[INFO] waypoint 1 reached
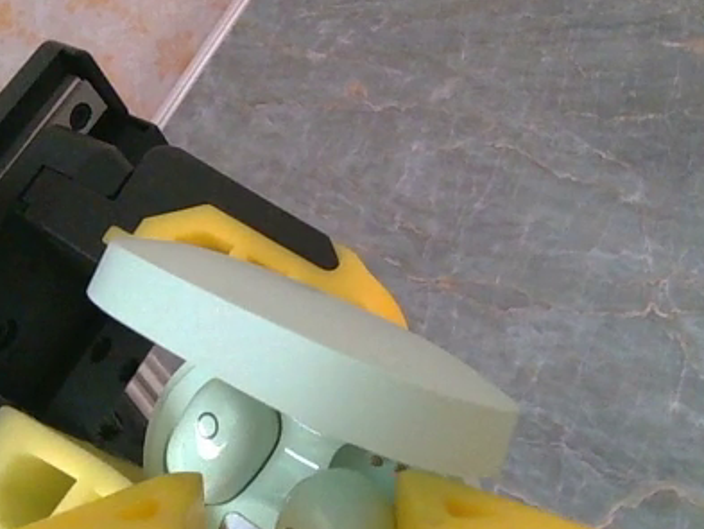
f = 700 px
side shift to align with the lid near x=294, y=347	Left by 0.001 m.
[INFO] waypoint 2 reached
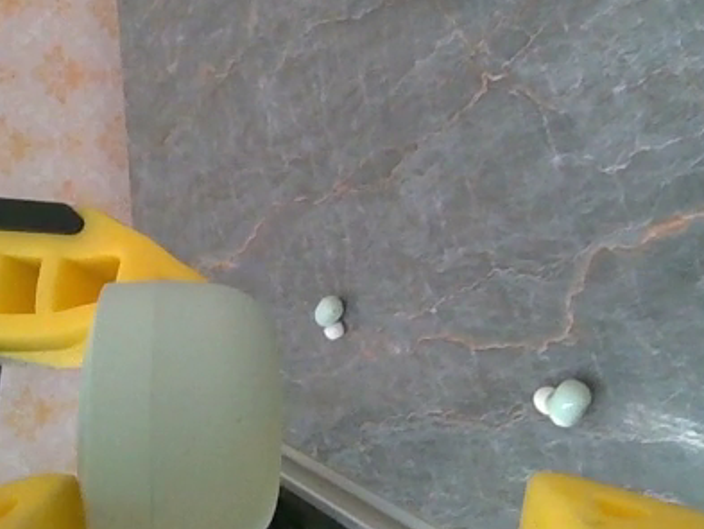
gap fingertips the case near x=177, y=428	0.020 m.
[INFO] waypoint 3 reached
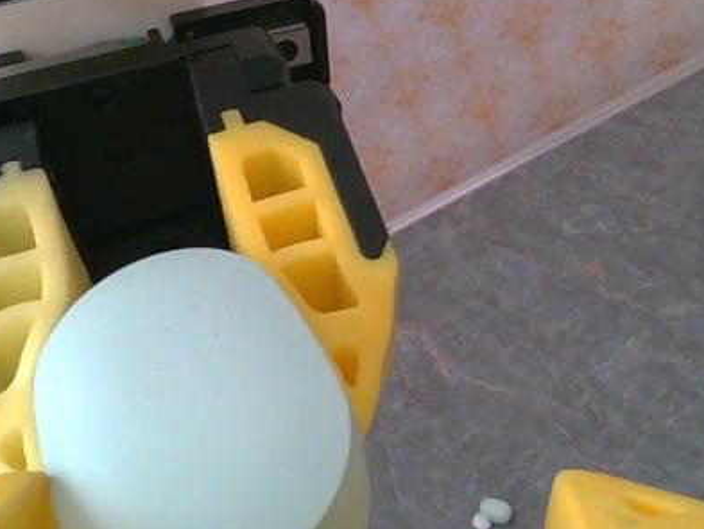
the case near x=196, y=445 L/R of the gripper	Left.
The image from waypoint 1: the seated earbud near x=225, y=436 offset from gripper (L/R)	Left by 0.012 m.
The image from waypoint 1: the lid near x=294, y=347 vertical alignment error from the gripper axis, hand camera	Up by 0.031 m.
